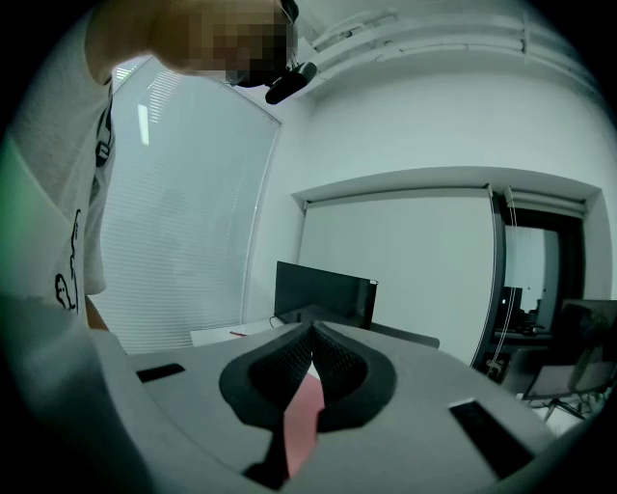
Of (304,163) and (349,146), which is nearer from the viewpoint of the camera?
(349,146)

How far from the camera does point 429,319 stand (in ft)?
1.983

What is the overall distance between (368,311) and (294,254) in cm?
93.6

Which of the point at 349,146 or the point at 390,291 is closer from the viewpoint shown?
the point at 390,291

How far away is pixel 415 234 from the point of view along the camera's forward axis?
72.5 centimetres

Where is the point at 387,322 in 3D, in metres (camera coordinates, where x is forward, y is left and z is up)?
(0.742, -0.457, -0.447)

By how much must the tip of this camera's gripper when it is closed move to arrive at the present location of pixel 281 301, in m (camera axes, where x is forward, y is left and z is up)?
(0.840, 0.179, -0.319)

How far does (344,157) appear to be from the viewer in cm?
93.6

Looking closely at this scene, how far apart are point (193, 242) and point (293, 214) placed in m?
0.838

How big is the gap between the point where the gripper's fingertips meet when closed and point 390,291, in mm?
842

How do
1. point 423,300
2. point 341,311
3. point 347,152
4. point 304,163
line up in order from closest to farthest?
point 341,311, point 423,300, point 347,152, point 304,163

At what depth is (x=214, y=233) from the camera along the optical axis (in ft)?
2.768

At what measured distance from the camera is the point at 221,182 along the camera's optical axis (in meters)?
0.843

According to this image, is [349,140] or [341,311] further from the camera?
[349,140]

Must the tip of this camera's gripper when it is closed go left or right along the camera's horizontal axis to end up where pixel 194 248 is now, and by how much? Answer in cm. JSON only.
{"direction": "left", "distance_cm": 69.3}

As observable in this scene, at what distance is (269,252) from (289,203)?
47.7 cm

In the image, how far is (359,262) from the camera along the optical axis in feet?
2.981

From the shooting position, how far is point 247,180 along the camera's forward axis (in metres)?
0.981

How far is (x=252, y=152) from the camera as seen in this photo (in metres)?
0.979

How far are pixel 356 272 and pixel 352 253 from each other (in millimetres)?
130

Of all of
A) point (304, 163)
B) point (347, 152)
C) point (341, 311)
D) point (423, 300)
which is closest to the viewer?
point (341, 311)

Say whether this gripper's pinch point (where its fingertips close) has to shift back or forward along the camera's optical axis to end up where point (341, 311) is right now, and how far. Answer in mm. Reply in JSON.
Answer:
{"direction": "forward", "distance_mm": 455}

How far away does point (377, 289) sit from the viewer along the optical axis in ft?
2.666

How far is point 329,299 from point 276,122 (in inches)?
60.65

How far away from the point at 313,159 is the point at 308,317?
1.194 metres

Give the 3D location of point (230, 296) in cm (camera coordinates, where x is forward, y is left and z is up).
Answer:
(93.5, 55.9, -35.5)

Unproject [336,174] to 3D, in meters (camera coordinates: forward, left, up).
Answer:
(0.945, -0.192, 0.508)
